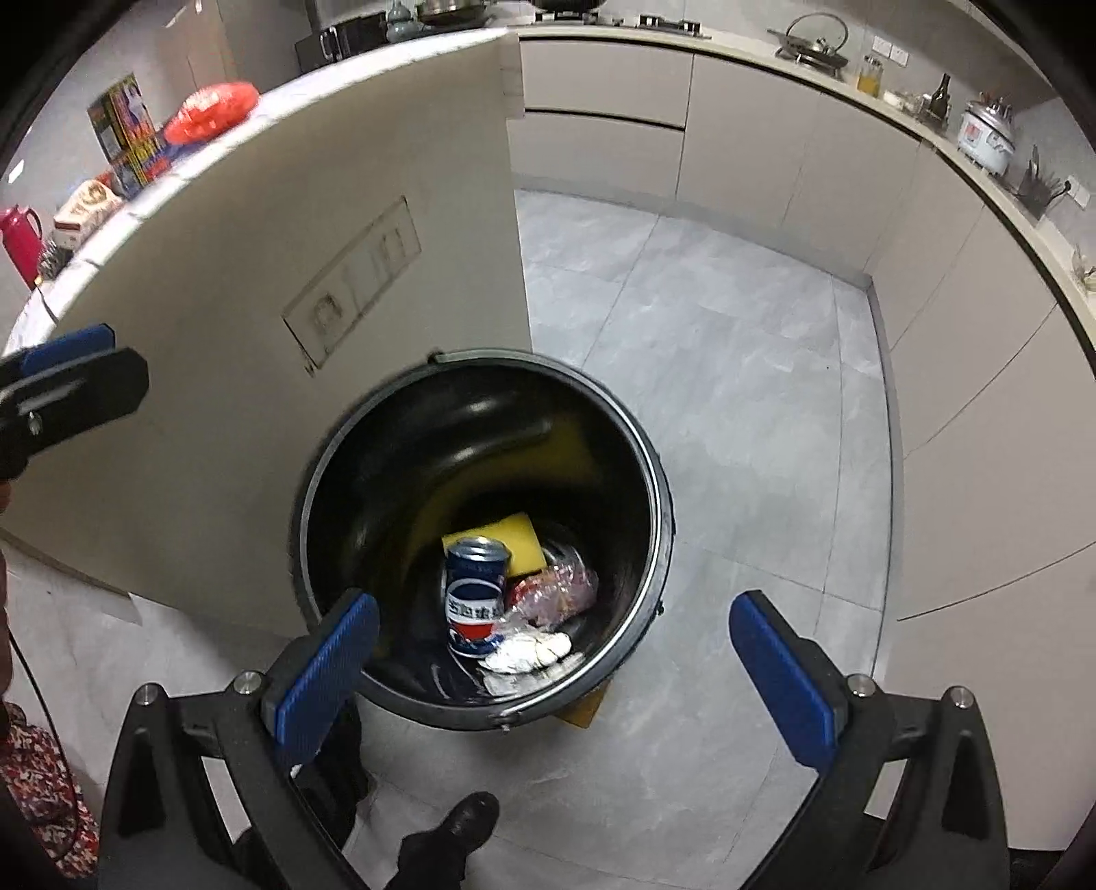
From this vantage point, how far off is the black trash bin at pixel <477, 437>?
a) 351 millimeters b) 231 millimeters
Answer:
a
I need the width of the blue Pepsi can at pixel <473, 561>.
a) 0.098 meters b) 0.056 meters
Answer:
b
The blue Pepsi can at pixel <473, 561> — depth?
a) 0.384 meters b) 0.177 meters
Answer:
a
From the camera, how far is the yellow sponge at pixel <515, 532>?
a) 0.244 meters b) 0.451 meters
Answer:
b
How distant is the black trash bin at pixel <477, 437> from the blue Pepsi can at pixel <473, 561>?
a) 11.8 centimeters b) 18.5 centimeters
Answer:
a
